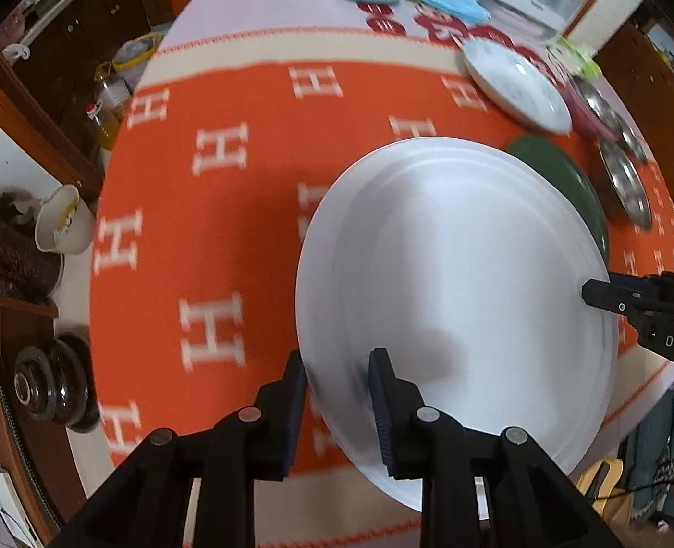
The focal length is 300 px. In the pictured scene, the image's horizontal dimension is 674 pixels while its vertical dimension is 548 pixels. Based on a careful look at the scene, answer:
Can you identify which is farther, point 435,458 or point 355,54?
point 355,54

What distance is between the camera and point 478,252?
169mm

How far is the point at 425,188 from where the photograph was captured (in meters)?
0.165

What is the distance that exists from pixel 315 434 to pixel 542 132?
15.95 inches

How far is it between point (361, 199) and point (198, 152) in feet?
0.506

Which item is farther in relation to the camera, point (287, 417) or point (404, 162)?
point (404, 162)

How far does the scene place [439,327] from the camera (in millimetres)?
153

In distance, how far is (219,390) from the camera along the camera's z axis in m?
0.170

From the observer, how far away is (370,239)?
0.488 ft

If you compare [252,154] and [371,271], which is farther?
[252,154]

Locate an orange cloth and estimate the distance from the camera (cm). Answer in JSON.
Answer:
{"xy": [220, 246], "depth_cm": 19.3}

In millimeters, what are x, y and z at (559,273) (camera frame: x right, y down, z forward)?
(167, -2, 175)

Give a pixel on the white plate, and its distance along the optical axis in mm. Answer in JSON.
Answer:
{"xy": [456, 295], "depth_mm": 160}

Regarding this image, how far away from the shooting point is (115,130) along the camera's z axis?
90.9 cm

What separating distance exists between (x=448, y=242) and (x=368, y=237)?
0.171 feet

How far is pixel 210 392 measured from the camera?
0.553ft

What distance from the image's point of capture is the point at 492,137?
0.261 m

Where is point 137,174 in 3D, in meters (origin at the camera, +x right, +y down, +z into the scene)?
(-0.168, -0.086, 0.198)

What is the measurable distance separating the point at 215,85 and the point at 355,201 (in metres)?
0.215
